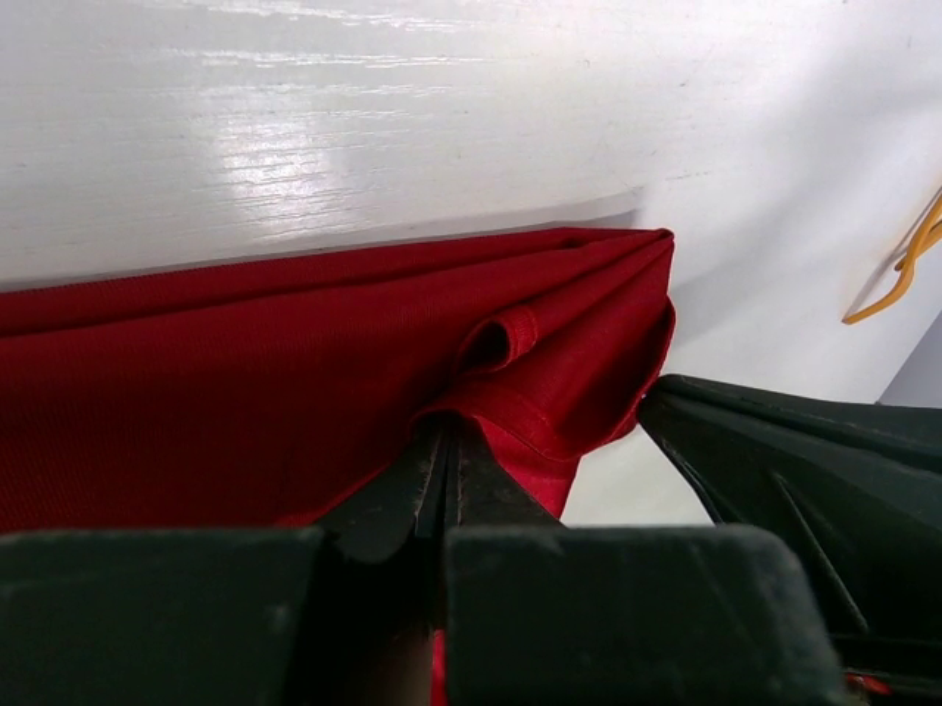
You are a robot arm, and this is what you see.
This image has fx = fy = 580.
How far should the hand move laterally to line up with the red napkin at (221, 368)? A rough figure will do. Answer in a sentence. The TCP must translate sideways to align with the red napkin at (221, 368), by 4 cm to the left.
